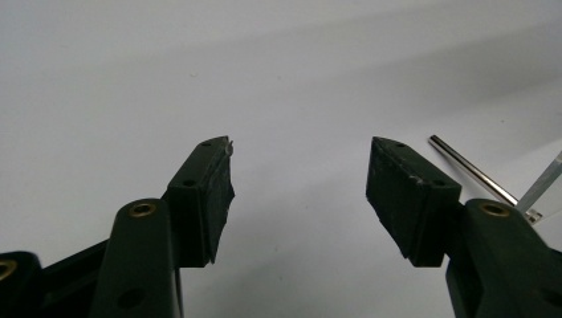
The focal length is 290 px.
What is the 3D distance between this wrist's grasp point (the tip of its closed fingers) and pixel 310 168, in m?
0.059

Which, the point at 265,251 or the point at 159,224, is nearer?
the point at 159,224

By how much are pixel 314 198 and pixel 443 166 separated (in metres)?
0.087

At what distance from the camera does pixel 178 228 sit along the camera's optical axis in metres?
0.078

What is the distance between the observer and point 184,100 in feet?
0.640

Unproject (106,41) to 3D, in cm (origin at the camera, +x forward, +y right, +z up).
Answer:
(22.6, -13.8, 9.3)

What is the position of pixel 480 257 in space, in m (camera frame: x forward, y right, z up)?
(0.061, 0.043, -0.021)

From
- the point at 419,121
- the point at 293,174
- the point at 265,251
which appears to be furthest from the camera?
the point at 419,121

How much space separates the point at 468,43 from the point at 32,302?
0.344 metres

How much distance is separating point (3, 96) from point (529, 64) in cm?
41.3

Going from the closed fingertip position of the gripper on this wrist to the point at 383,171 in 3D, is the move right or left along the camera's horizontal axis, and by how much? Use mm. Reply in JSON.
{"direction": "right", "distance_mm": 24}

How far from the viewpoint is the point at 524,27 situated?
0.987 feet

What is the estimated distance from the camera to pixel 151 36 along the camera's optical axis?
0.773 feet

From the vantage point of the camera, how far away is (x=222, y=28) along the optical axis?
9.90 inches

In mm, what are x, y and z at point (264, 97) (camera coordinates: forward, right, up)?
(204, -12, 44)

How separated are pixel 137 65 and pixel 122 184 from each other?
0.104 m

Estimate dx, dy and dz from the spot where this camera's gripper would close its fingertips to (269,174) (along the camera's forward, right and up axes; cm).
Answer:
(5.4, -1.6, -0.7)

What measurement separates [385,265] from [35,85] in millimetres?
244

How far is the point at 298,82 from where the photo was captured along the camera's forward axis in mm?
216

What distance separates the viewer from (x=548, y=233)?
0.156 meters

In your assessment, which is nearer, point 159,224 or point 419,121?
point 159,224

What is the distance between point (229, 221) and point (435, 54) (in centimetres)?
23.3

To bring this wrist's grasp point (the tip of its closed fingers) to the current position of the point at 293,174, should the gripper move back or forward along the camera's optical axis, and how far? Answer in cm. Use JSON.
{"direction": "forward", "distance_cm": 5.5}

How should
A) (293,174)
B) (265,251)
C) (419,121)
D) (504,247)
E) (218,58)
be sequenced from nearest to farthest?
(504,247) → (265,251) → (293,174) → (419,121) → (218,58)

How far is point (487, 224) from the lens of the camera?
66mm

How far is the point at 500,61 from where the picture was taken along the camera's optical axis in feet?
0.843

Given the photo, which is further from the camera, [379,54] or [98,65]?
[379,54]
